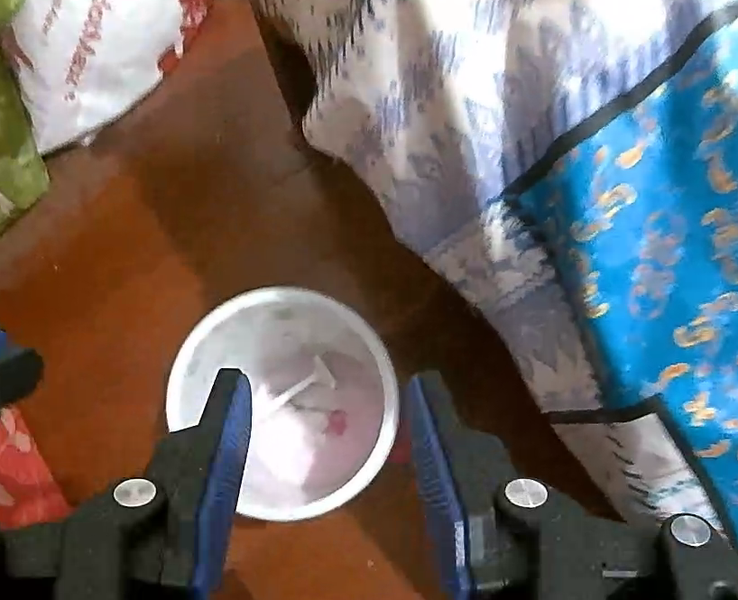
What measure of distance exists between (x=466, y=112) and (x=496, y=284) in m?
0.087

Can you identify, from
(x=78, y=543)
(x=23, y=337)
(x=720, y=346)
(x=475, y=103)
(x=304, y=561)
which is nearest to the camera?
(x=78, y=543)

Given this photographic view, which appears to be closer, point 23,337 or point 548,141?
point 548,141

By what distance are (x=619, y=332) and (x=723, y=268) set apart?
5.2 centimetres

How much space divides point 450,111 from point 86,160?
681mm

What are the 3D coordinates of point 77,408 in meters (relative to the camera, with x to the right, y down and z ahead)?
(-0.363, 0.143, 0.624)

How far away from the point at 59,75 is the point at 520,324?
2.288ft

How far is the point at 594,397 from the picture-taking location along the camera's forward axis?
24.8 cm

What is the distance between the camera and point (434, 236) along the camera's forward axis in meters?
0.290

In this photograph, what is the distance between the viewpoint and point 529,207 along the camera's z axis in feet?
0.789

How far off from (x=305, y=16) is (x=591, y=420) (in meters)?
0.277

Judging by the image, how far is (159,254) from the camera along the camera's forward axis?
2.213 ft

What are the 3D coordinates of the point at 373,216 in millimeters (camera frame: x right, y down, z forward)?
(6, -101, 667)

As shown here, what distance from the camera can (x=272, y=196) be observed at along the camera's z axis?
68.5 cm

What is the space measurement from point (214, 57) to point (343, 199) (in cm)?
32.5

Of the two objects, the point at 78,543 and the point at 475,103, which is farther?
the point at 475,103

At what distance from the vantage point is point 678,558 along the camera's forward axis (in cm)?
6.5

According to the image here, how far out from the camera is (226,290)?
25.77 inches

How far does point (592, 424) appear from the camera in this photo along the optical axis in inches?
10.00

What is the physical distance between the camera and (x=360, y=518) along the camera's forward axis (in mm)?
571

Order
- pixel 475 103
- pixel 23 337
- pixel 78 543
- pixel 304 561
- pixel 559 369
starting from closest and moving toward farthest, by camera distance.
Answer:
pixel 78 543 → pixel 475 103 → pixel 559 369 → pixel 304 561 → pixel 23 337

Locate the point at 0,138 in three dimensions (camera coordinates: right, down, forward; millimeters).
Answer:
(-493, -210, 606)

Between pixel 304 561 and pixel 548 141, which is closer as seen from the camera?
pixel 548 141
